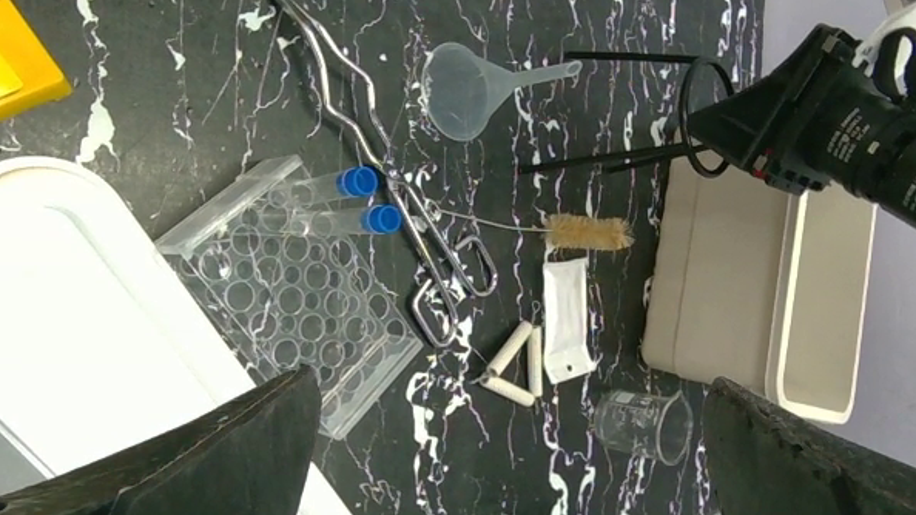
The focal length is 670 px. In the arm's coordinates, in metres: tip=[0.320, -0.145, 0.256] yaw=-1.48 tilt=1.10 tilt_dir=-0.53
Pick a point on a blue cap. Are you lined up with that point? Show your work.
Blue cap: pixel (380, 219)
Going straight down, the gripper lands at: (132, 313)
Offset right in the picture ≈ 0.079 m
Offset up in the picture ≈ 0.043 m
Picture right, in the arm's axes = (cos(yaw), sin(yaw)) = (cos(-1.48), sin(-1.48)) = (0.091, -0.996)
Picture up, in the arm's axes = (-sin(yaw), cos(yaw)) = (0.996, 0.091)
Move = offset right * picture right + offset up * picture up = 0.079 * (0.091, -0.996) + 0.043 * (0.996, 0.091) = (0.050, -0.075) m
Goal = tip + move = (0.320, -0.145) + (0.050, -0.075) = (0.370, -0.220) m
Length of the move = sqrt(0.050^2 + (-0.075)^2) = 0.090 m
Lined up (within 0.02 m)? 0.090 >= 0.02, so no
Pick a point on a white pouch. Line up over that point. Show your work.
White pouch: pixel (569, 363)
Going straight down, the gripper lands at: (132, 313)
Offset right in the picture ≈ 0.331 m
Offset up in the picture ≈ -0.062 m
Picture right, in the arm's axes = (cos(yaw), sin(yaw)) = (cos(-1.48), sin(-1.48)) = (0.091, -0.996)
Picture up, in the arm's axes = (-sin(yaw), cos(yaw)) = (0.996, 0.091)
Move = offset right * picture right + offset up * picture up = 0.331 * (0.091, -0.996) + (-0.062) * (0.996, 0.091) = (-0.032, -0.335) m
Goal = tip + move = (0.320, -0.145) + (-0.032, -0.335) = (0.288, -0.480) m
Length of the move = sqrt((-0.032)^2 + (-0.335)^2) = 0.337 m
Lined up already (within 0.02 m)? 0.337 >= 0.02, so no
